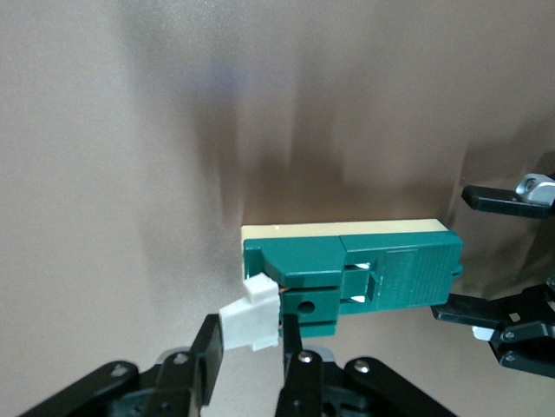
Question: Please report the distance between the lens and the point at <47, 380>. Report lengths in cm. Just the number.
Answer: 22.4

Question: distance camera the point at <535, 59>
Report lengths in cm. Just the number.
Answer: 17.1

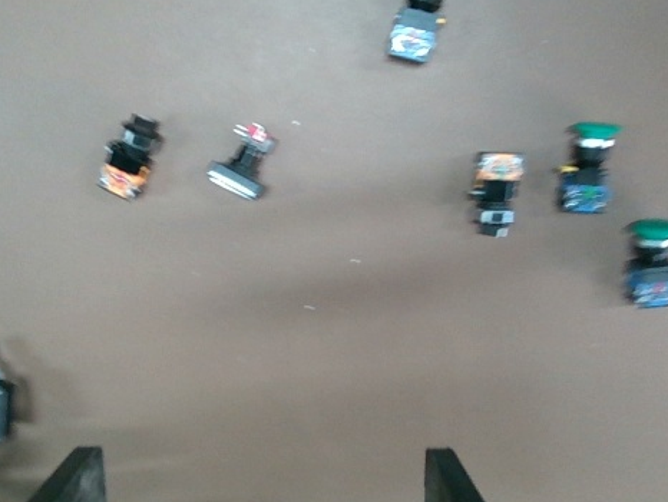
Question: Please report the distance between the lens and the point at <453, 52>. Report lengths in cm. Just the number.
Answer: 50.6

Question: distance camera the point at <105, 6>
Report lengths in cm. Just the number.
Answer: 49.6

